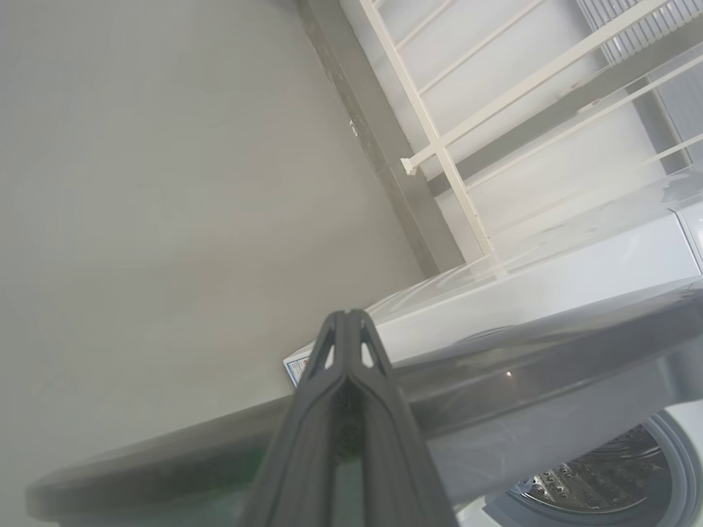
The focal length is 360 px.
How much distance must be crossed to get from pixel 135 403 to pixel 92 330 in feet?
0.402

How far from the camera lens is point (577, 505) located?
1.648 ft

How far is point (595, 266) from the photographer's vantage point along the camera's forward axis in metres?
0.355

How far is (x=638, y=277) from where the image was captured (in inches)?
13.33

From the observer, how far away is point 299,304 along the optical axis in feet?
2.534

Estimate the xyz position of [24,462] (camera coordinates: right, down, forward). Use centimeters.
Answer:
(-38.6, 23.6, 40.4)

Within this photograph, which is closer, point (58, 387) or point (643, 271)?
point (643, 271)

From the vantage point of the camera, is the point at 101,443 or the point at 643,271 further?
the point at 101,443

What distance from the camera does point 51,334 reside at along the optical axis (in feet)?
1.543

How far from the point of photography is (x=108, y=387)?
0.495 m

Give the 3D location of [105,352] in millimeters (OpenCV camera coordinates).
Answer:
(-355, 129, 508)

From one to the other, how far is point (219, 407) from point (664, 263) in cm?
63.3

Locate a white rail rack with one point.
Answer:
(447, 138)

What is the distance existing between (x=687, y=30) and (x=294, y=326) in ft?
3.145

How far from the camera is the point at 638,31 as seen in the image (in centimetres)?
64.2

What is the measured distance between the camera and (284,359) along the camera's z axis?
70.8cm

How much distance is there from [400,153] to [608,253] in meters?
0.767
